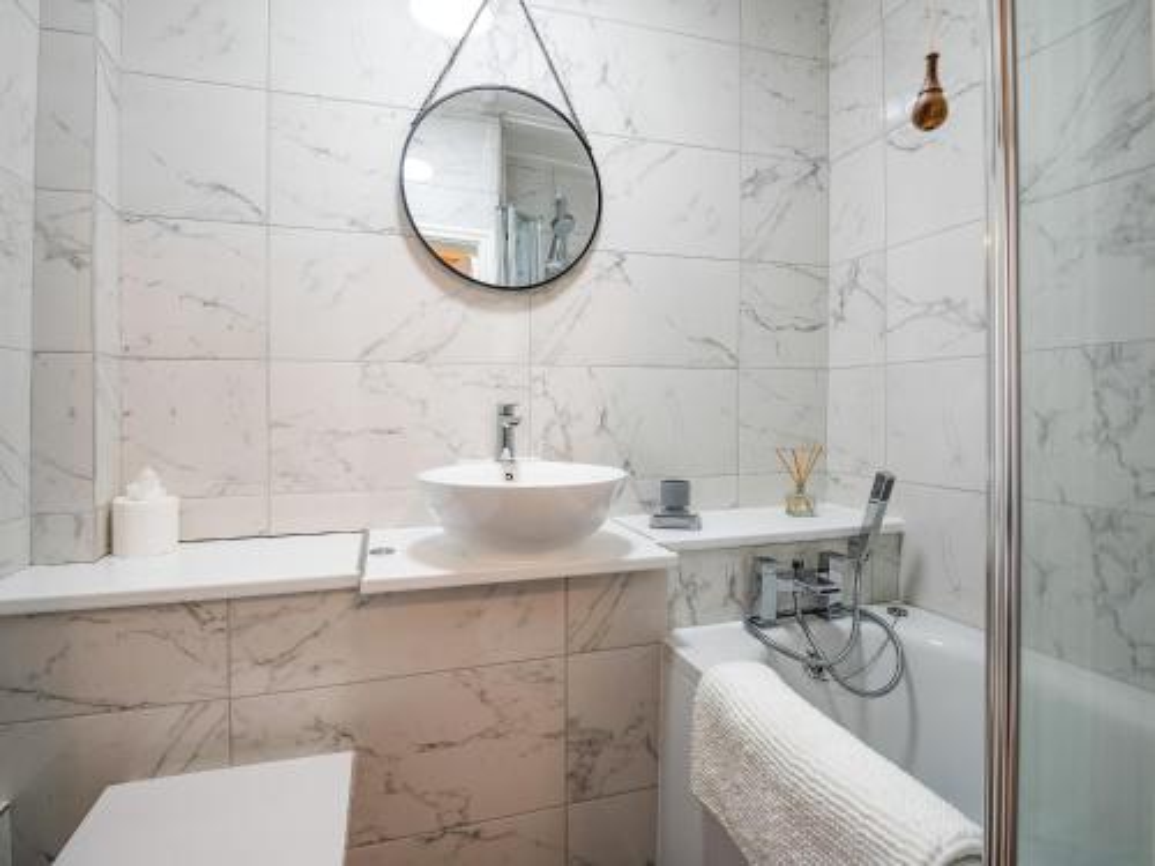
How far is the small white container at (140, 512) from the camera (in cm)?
123.2
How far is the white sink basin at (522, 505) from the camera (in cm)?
107.3
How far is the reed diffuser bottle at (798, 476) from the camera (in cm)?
168.3
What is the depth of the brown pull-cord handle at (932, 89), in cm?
109.6
